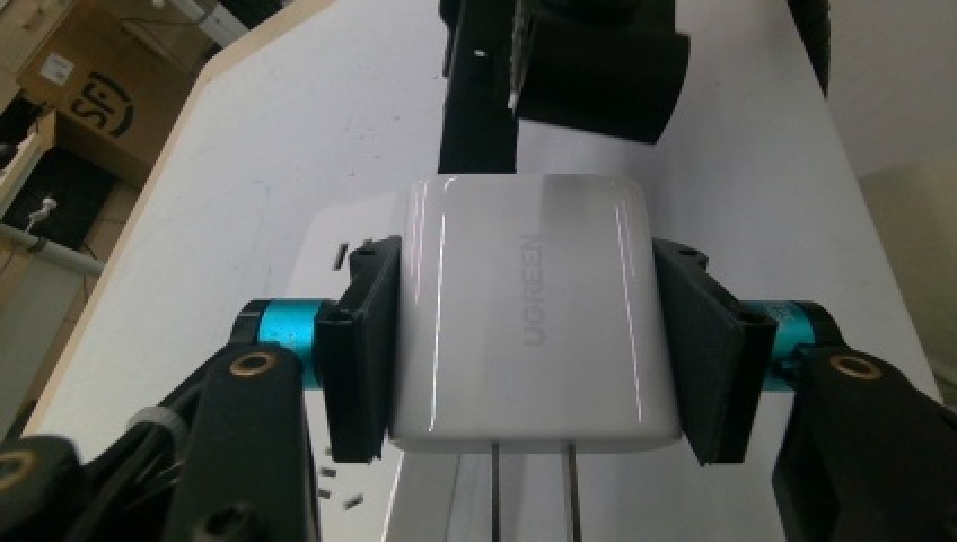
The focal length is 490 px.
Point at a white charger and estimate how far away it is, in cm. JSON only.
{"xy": [533, 369], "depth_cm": 7.1}
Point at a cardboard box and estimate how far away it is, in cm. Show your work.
Position in the image: (93, 73)
Endpoints: (67, 147), (143, 46)
Size in pixels = √((143 - 67)² + (147 - 46)²) = 126 px
Actual size ≈ 55.1 cm
Depth = focal length · actual size / size in pixels = 490 · 55.1 / 126 = 214.3 cm
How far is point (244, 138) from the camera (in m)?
0.399
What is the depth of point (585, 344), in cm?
7.2
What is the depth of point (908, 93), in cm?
64.8
